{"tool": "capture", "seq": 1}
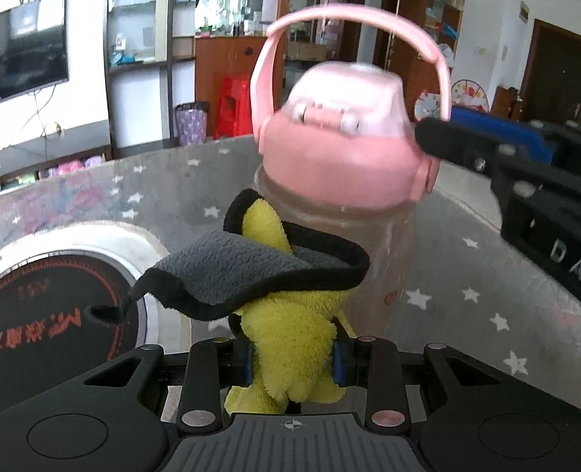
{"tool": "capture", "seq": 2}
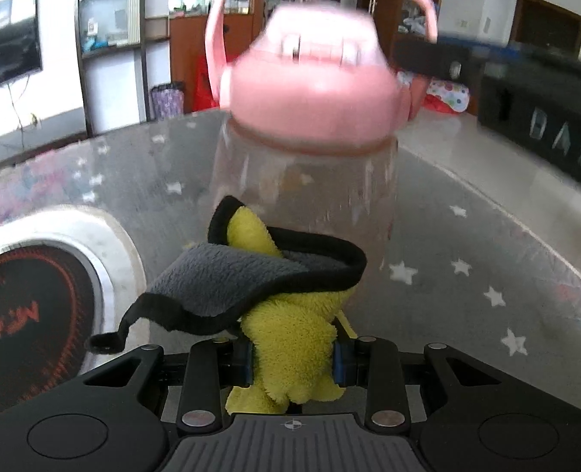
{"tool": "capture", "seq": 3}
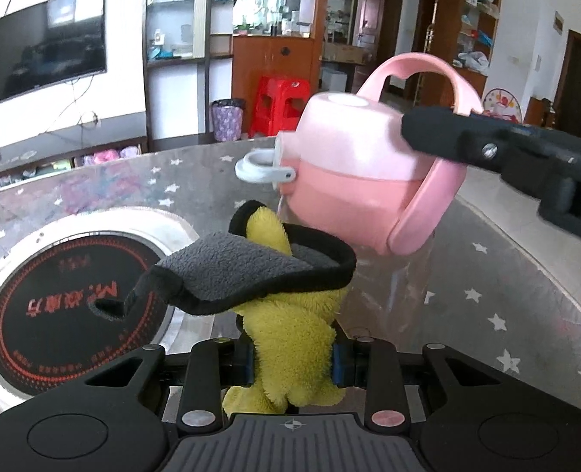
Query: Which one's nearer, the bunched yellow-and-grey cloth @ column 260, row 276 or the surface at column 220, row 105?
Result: bunched yellow-and-grey cloth @ column 260, row 276
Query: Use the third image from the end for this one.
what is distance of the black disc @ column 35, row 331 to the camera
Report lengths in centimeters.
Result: 22.2
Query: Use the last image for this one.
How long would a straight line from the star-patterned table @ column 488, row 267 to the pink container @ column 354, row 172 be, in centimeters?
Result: 34.1
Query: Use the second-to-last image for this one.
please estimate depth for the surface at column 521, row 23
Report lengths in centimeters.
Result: 282.2
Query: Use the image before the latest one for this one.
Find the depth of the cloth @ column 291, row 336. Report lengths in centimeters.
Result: 10.1
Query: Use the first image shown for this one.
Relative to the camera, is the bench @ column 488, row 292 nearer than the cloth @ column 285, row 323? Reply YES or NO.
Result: NO
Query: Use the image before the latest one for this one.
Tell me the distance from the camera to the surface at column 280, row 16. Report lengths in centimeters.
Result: 12.9
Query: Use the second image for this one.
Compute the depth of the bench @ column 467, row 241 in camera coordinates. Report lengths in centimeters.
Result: 32.7
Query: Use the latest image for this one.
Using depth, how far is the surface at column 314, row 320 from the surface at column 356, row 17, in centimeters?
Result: 542.1
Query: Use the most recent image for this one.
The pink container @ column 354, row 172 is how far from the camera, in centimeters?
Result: 14.9
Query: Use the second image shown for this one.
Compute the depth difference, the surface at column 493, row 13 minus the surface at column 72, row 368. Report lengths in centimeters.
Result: 253.2
